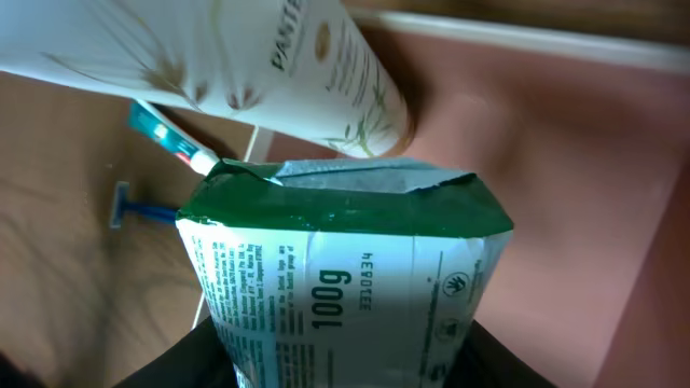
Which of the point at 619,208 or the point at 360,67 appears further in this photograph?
the point at 619,208

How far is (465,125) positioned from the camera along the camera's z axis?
0.709 feet

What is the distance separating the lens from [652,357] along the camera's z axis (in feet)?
0.572

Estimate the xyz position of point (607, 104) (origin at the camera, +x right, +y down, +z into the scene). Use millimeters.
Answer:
(128, -43, 166)

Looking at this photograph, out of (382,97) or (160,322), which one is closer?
(382,97)

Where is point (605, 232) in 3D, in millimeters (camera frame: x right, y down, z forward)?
(140, 21, 183)

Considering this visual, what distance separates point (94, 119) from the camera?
0.368 metres

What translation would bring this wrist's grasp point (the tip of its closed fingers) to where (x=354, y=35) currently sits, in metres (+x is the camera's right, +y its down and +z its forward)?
(0.005, -0.096, 0.041)

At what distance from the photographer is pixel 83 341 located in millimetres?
352

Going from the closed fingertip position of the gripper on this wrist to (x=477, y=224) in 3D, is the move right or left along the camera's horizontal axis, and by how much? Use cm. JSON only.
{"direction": "right", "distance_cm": 2.1}

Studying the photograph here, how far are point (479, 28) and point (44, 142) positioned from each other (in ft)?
1.573

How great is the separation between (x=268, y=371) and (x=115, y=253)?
342 millimetres

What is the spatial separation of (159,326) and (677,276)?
36.6 centimetres

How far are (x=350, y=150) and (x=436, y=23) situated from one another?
0.071 m

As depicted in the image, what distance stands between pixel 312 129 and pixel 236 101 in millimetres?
44

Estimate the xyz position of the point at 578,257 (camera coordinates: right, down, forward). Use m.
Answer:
(0.128, 0.035, 0.187)

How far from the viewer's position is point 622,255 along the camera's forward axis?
0.590 feet

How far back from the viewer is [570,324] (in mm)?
187

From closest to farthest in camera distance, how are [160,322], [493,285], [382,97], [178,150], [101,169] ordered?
1. [382,97]
2. [493,285]
3. [178,150]
4. [160,322]
5. [101,169]

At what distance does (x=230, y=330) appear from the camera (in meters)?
0.062

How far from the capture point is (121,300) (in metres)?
0.332

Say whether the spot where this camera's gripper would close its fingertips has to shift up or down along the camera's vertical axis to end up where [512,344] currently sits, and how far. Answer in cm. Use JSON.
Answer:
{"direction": "down", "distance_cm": 5.2}

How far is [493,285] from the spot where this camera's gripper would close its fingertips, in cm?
14.2

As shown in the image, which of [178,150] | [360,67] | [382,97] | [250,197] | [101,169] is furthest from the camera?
[101,169]

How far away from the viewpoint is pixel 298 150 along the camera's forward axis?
199 mm
